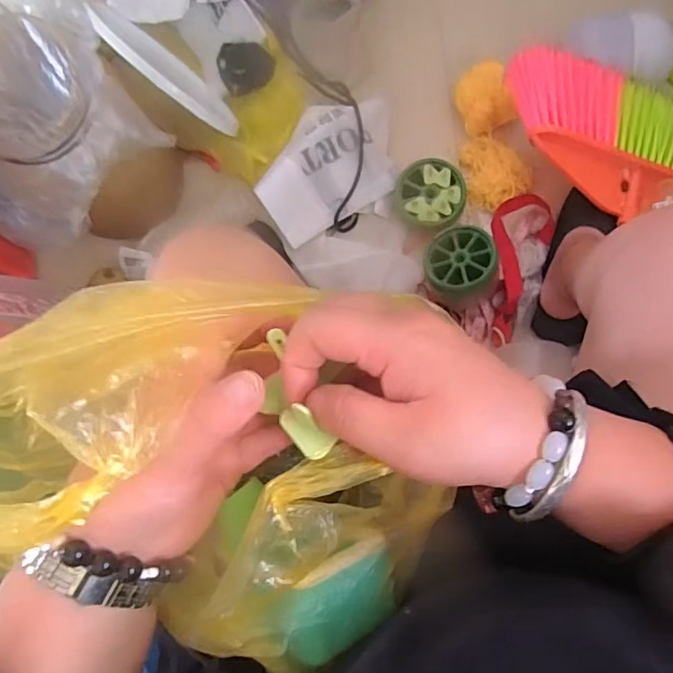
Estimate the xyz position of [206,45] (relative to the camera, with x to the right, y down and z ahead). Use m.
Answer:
(-0.197, -0.447, 0.911)

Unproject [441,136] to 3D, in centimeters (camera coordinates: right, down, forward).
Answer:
(16.9, -31.1, 87.0)

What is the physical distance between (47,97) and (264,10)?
1.205 feet

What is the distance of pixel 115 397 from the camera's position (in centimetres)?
20.5

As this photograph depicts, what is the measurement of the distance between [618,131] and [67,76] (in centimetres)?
66.9

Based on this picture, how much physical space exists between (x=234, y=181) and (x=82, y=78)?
0.759ft

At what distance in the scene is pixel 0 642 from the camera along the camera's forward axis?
0.764 feet

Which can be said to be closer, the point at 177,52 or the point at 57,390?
the point at 57,390

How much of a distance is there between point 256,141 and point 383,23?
287mm

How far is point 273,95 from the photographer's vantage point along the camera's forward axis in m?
0.845

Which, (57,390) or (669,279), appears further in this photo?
(669,279)

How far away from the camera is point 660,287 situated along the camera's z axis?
1.227 ft

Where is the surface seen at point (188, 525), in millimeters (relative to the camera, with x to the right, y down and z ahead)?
(-71, 93, 259)

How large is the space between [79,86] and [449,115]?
0.515 m

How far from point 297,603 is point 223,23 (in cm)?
83.8

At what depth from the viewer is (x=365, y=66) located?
0.913 meters

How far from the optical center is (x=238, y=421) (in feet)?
0.713

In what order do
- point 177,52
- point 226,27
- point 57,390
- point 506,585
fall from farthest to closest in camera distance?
point 177,52
point 226,27
point 506,585
point 57,390

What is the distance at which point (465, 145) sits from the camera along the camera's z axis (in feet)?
2.796

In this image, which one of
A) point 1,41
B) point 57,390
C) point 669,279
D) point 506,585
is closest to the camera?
point 57,390

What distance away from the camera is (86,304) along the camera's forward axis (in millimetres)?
274

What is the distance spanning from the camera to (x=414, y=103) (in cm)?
88.5

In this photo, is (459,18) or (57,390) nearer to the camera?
(57,390)
